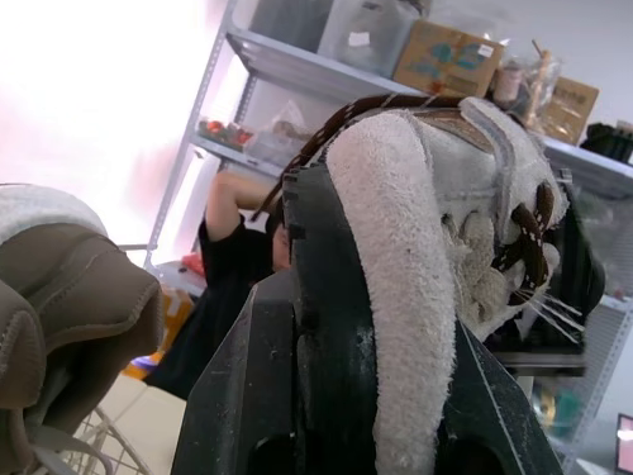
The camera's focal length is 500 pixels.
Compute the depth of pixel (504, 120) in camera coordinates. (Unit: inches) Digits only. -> 4.6
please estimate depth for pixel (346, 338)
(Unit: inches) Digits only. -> 2.4
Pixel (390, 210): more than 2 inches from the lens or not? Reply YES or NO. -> YES.
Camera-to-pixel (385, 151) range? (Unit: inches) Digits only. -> 3.0
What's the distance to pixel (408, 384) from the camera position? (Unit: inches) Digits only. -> 2.3
